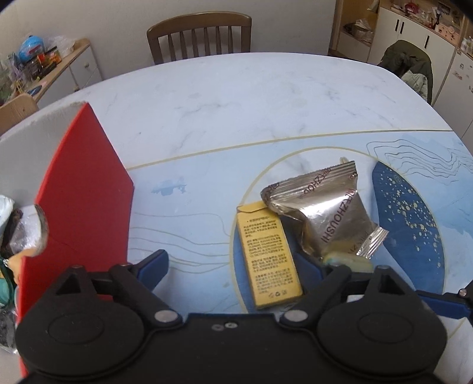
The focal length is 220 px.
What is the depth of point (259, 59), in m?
0.38
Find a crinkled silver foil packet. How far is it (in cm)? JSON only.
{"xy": [325, 206], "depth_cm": 14.4}
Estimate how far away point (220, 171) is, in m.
0.22
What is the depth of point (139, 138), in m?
0.25
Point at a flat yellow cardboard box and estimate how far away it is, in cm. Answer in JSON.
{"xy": [268, 253], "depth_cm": 14.0}
